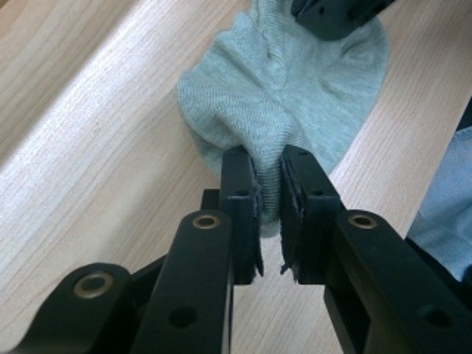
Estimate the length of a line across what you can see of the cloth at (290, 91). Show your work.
True size ≈ 7.8 cm
Endpoints: (228, 29), (345, 146)
Apparent size = √((345 − 228)² + (146 − 29)²) = 165 px
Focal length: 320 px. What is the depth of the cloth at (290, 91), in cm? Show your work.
Distance from the camera = focal length × true size / apparent size = 320 × 7.8 / 165 = 15.1 cm
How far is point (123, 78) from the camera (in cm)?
14.6
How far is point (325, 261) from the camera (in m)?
0.083
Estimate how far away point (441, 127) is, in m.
0.179
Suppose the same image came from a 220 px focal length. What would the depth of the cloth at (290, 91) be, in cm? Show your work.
Distance from the camera = focal length × true size / apparent size = 220 × 7.8 / 165 = 10.4 cm
